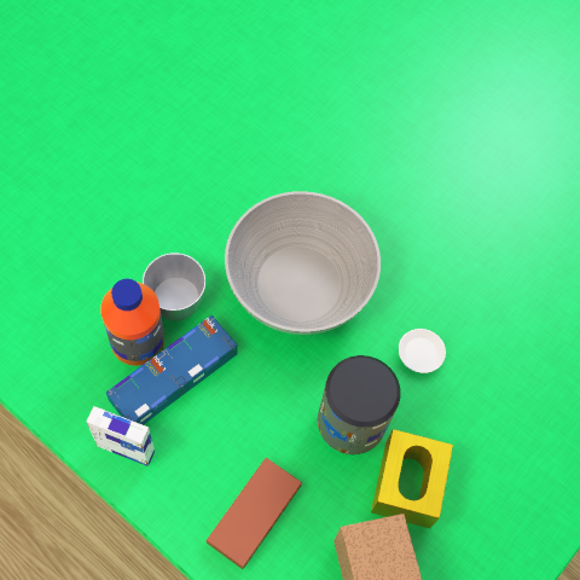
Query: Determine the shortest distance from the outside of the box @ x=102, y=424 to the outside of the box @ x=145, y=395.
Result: 0.01 metres
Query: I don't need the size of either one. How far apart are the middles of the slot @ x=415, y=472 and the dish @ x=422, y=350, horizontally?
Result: 0.15 metres
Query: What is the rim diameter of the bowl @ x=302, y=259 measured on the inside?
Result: 0.16 metres
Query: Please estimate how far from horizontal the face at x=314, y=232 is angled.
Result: 52°
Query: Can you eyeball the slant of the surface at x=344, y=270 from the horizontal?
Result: 48°
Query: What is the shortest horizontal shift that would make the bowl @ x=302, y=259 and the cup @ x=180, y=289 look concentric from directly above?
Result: 0.14 metres
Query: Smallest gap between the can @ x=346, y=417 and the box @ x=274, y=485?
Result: 0.05 metres
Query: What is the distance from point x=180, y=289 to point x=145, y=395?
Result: 0.14 metres
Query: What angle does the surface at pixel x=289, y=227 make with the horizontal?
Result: 54°
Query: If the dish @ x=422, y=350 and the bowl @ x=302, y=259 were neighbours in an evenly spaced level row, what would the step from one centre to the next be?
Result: 0.16 metres
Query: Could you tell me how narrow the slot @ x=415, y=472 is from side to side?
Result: 0.03 metres
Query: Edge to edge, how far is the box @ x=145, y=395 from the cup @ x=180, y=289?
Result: 0.02 metres
